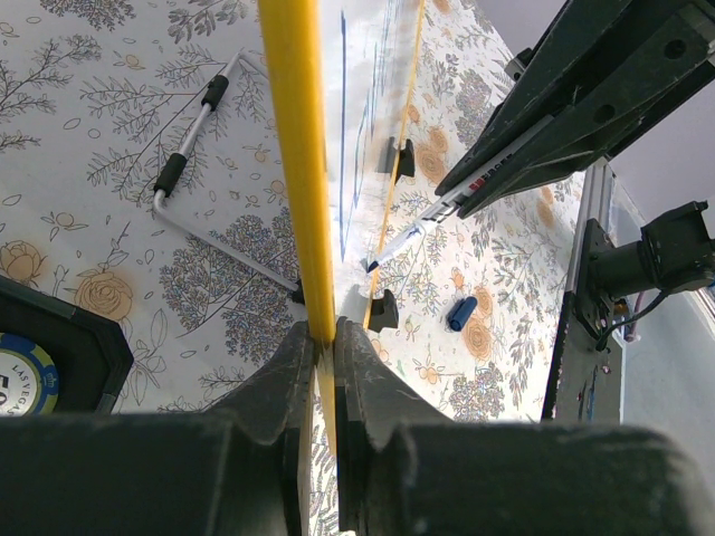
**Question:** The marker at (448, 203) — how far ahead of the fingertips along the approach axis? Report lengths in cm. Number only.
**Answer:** 10.4

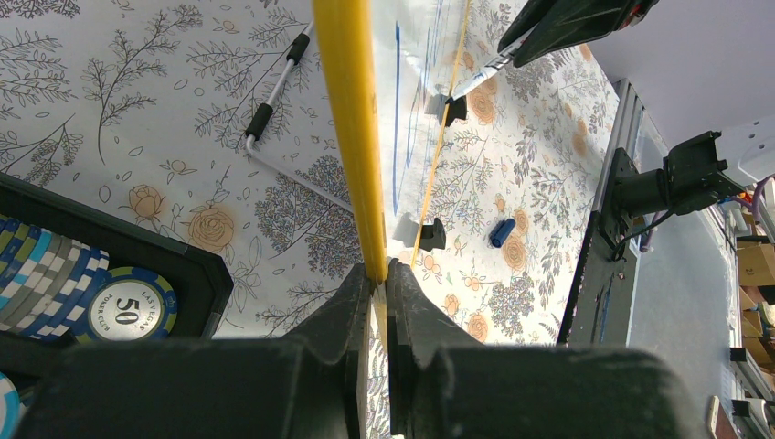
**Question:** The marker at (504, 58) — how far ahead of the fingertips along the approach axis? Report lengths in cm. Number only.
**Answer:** 19.7

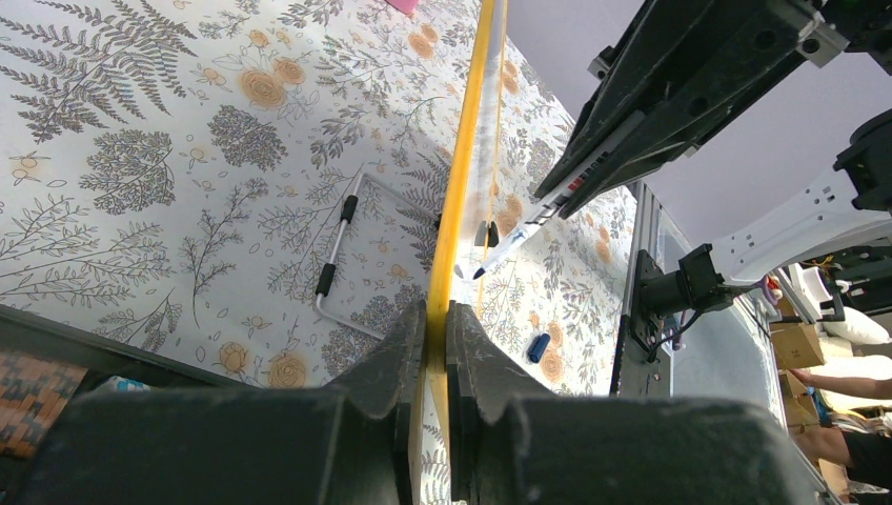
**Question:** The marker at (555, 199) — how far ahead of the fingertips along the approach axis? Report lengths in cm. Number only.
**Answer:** 8.9

